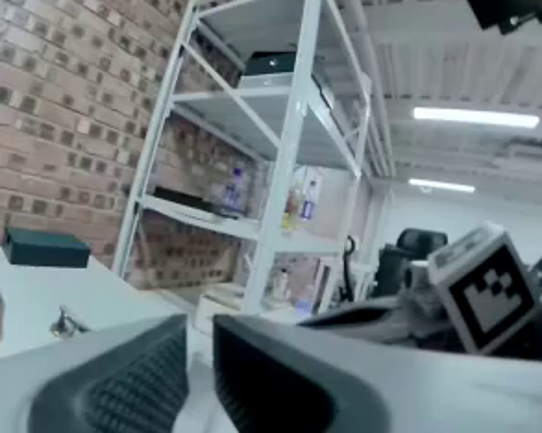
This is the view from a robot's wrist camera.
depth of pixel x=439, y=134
404.2 cm.
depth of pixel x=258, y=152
163.3 cm.
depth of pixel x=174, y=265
129.1 cm.
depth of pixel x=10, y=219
58.2 cm.
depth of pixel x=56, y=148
66.6 cm.
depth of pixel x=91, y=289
60.7 cm.
